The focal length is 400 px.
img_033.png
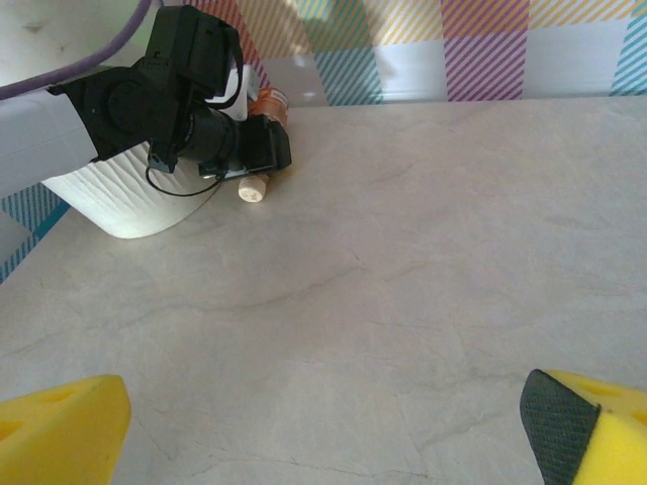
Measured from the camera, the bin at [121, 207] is 46.7 cm away.
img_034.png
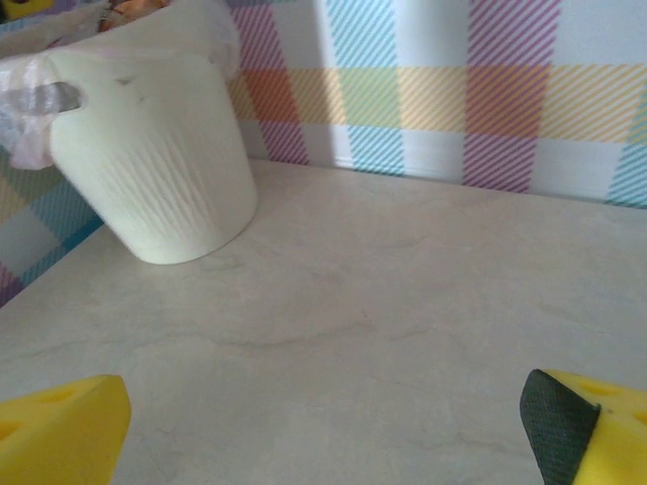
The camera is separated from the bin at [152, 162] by 42.9 cm.
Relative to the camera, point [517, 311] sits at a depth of 40.5 cm.
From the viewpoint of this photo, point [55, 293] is 58.3 cm away.
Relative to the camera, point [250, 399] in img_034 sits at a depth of 39.5 cm.
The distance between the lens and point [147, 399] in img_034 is 42.0 cm.
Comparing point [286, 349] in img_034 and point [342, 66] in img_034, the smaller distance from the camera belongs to point [286, 349] in img_034.
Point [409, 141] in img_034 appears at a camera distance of 57.4 cm.
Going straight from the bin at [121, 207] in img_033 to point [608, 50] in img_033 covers 55.7 cm.
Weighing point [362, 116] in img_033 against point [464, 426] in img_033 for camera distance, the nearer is point [464, 426] in img_033.
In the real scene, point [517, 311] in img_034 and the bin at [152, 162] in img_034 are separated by 41.6 cm, point to point.
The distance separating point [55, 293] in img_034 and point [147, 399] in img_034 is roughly 28.0 cm.
